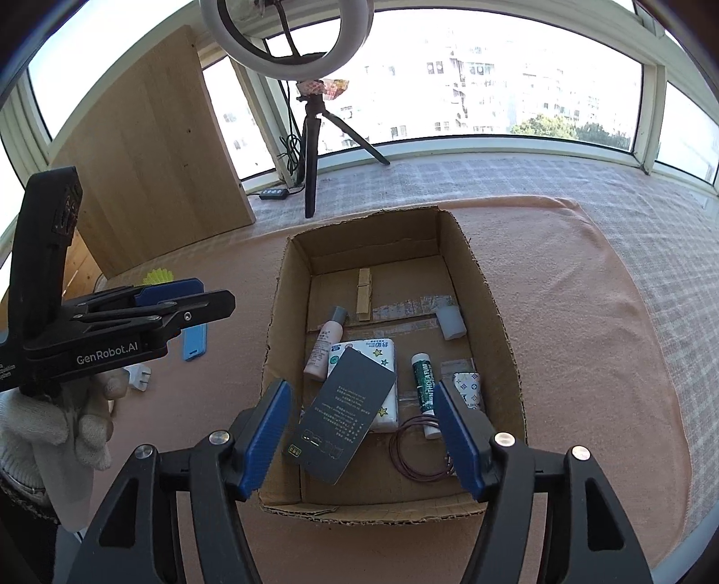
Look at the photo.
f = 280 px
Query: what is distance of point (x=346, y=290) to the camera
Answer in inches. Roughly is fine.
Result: I'd say 12 inches.
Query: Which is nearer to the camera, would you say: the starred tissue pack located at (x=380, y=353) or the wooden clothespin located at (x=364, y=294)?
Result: The starred tissue pack is closer.
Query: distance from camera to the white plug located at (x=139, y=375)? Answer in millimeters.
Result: Looks like 283 millimeters.
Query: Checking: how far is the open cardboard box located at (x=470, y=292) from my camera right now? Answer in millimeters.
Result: Close to 225 millimeters.
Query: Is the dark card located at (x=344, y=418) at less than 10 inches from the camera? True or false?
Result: True.
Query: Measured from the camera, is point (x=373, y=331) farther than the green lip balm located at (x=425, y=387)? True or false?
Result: True.
